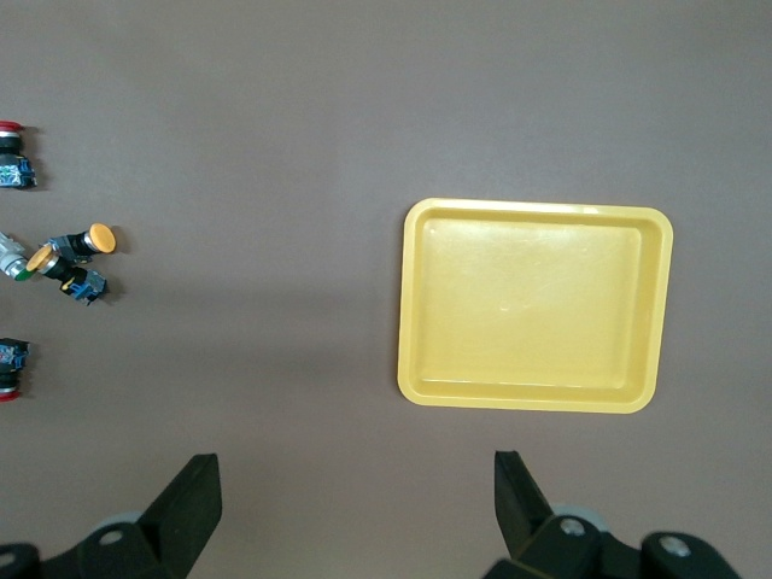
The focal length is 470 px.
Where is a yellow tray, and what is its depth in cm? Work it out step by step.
Pixel: (534, 300)
Edges: (402, 300), (663, 311)
Size in pixels = sqrt((663 - 402)^2 + (311 - 300)^2) = 261 px
Physical size ≈ 33.0 cm
Distance = focal length * physical size / size in pixels = 470 * 33.0 / 261 = 59.4 cm
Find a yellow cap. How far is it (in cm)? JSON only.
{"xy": [100, 234], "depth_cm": 57.9}
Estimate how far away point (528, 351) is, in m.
0.618
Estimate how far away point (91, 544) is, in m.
0.101
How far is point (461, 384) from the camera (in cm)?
62.1
